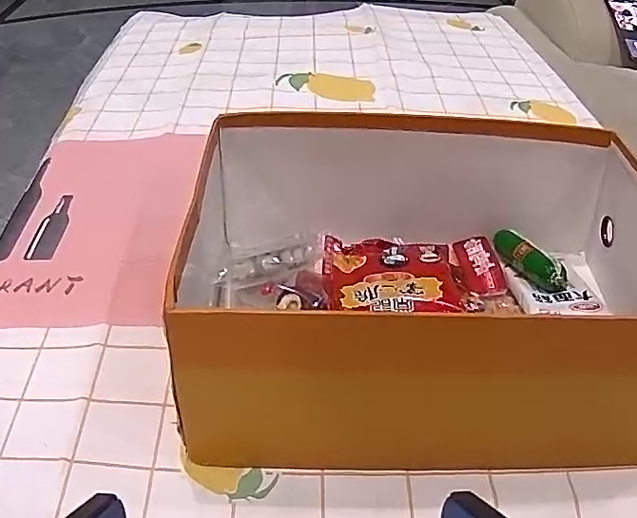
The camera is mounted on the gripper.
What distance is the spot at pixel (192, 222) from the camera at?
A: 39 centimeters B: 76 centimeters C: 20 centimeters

A

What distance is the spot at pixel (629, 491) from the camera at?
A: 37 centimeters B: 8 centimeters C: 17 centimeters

A

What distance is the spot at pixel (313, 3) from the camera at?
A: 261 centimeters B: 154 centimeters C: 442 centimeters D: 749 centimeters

A

